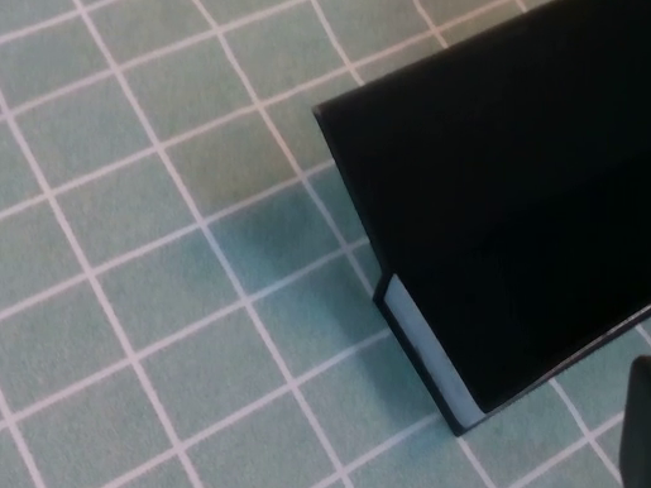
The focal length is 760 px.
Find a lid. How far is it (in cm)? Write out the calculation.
Location: (507, 119)
Endpoints: (487, 32), (558, 192)
Span in the image = sqrt((558 - 487)**2 + (192 - 32)**2) = 175 px
Actual span ~ 6.7 cm
Depth = focal length * actual span / span in the image = 760 * 6.7 / 175 = 29.1 cm
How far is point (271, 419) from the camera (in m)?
0.301
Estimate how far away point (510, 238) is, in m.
0.292
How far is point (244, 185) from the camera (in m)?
0.335
